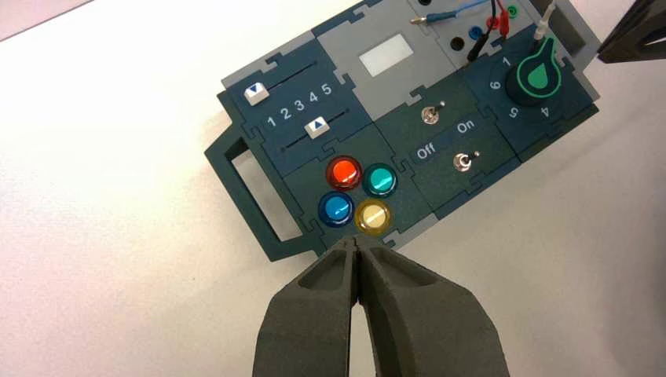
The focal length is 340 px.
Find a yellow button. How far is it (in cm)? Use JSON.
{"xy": [373, 217], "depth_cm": 29.9}
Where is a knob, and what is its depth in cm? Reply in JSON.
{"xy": [538, 75], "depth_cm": 30.9}
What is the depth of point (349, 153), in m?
0.312
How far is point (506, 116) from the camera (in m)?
0.324
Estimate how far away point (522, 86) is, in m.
0.308
